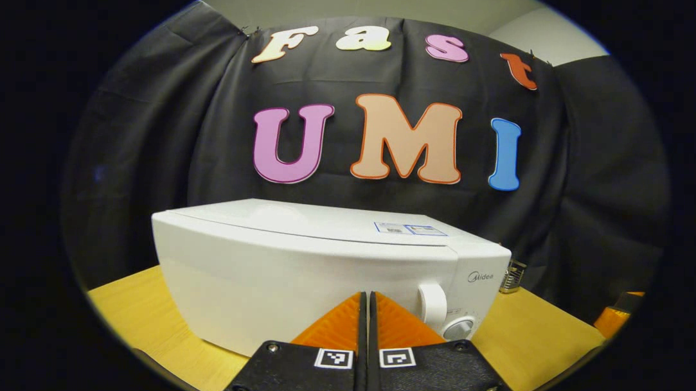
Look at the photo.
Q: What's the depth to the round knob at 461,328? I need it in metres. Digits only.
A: 0.140
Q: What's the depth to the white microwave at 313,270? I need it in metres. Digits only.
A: 0.146
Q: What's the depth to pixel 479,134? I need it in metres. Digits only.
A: 0.545
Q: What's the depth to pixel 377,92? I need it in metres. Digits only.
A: 0.573
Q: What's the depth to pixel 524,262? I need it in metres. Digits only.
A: 0.586
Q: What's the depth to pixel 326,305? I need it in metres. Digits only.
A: 0.147
